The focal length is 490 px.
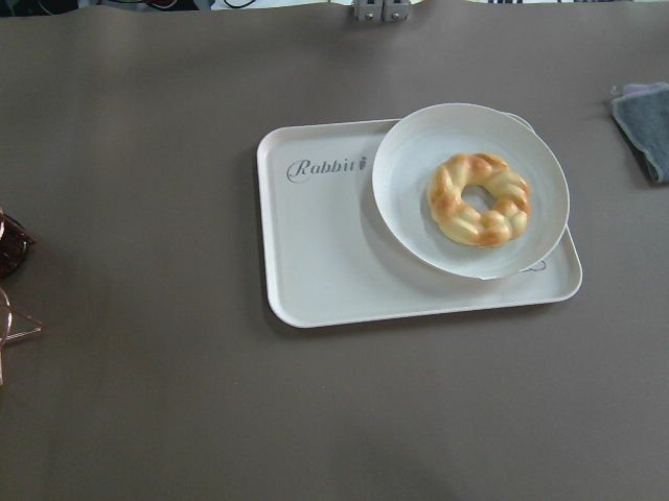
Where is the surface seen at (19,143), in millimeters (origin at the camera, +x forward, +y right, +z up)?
(521, -339, 118)

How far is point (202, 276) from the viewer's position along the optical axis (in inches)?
18.36

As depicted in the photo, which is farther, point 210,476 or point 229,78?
point 229,78

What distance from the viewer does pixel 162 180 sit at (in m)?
0.51

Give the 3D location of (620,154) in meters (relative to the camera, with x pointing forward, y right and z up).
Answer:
(0.541, 0.318, 0.110)

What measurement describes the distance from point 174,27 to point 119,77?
96 millimetres

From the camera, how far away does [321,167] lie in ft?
1.70

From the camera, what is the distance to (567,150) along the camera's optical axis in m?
0.54

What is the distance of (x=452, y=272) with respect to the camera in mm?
461

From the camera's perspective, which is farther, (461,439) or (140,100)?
(140,100)

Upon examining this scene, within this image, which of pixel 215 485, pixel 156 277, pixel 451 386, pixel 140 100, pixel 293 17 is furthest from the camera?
pixel 293 17

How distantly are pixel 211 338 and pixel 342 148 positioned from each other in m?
0.24

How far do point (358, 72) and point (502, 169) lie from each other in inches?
8.28

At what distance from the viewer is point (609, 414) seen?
1.398 ft

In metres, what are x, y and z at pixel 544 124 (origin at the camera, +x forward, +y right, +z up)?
(0.554, 0.238, 0.147)

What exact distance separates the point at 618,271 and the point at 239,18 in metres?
0.52

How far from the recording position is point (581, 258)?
0.49m

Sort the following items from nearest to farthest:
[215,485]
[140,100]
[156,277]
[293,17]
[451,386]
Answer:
[215,485]
[451,386]
[156,277]
[140,100]
[293,17]

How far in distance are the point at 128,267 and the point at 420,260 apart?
0.28 metres

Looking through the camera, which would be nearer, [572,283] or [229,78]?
[572,283]

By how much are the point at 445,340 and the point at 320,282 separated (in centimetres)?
12.9

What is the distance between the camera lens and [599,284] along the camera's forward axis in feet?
1.56

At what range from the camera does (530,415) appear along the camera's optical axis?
1.391 feet
